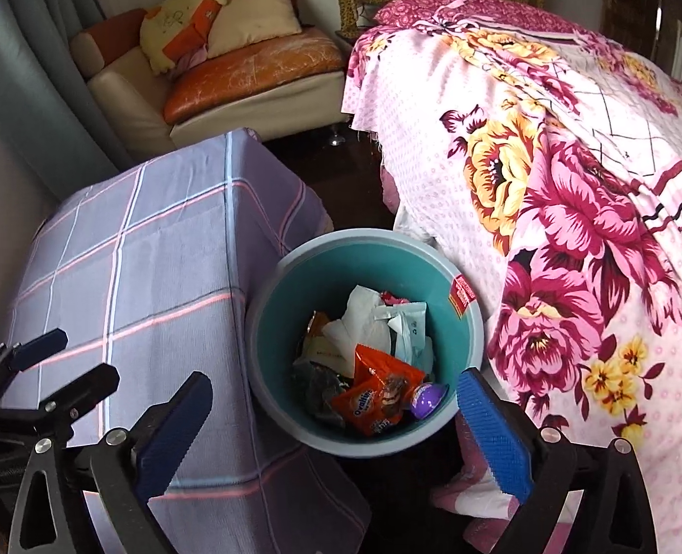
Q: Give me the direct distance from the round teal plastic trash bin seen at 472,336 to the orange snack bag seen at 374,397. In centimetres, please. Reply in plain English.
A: Straight-line distance, the round teal plastic trash bin seen at 472,336 to the orange snack bag seen at 374,397: 12.1 centimetres.
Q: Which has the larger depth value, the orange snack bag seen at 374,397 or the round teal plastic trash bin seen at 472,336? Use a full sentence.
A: For the orange snack bag seen at 374,397 versus the round teal plastic trash bin seen at 472,336, the deeper object is the orange snack bag.
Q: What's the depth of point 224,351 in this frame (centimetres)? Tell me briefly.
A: Measured from the camera, point 224,351 is 22.1 centimetres away.
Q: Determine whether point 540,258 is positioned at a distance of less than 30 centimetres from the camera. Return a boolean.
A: True
